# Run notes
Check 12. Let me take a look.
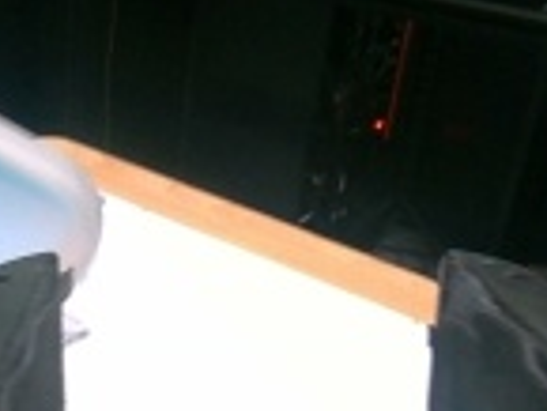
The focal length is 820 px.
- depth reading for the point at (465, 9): 1.09 meters
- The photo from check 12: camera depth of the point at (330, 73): 1.86 meters
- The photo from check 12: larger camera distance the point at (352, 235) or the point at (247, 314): the point at (352, 235)
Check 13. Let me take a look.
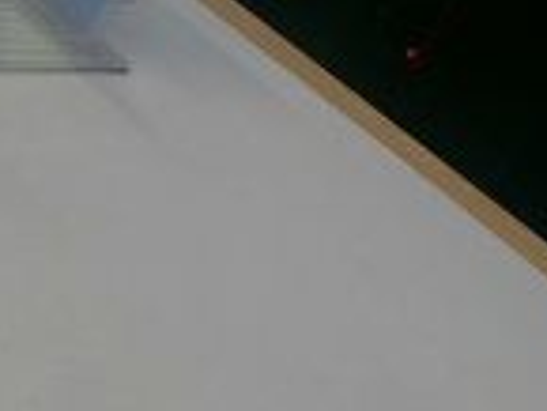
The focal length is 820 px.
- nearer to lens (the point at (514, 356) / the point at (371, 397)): the point at (371, 397)
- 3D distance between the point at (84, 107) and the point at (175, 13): 0.17 meters
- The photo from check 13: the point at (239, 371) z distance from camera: 0.28 meters
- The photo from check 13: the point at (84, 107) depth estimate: 0.38 meters
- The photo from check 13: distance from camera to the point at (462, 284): 0.41 meters
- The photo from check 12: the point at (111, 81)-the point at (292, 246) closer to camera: the point at (292, 246)
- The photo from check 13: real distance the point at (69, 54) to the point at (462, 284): 0.23 meters
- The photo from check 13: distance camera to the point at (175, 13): 0.54 meters
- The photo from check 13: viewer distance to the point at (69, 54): 0.41 meters
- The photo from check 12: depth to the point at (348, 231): 2.04 meters
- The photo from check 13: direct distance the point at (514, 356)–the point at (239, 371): 0.16 meters
